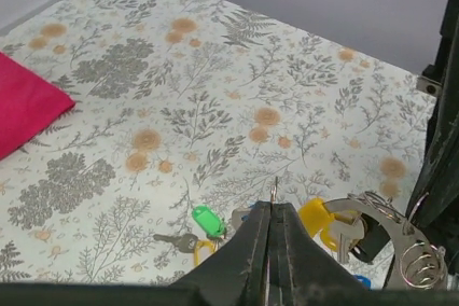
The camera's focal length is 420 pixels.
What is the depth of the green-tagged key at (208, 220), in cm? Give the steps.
Actual size ≈ 4.8 cm
Edges: (197, 207), (221, 235)
Size in the image = √((221 − 197)² + (235 − 207)²) = 37 px
Depth = focal length × actual size ÷ size in the image = 420 × 4.8 ÷ 37 = 54.5 cm
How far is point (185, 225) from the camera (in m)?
0.51
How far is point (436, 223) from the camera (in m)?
0.55
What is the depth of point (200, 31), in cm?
75.9
